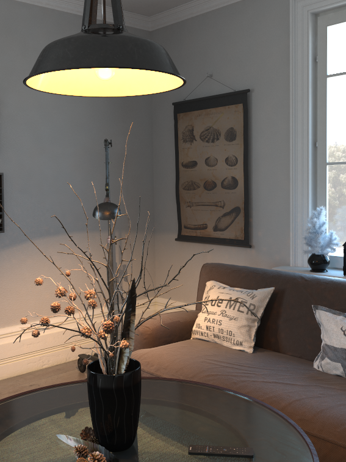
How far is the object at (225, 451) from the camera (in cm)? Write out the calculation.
Edges: (188, 449), (253, 453)
Real span ≈ 21.1 cm
Span in the image = √((253 - 188)² + (453 - 449)²) = 65 px
Focal length ≈ 540 px
Distance from the camera = focal length × real span / span in the image = 540 × 21.1 / 65 = 175.3 cm
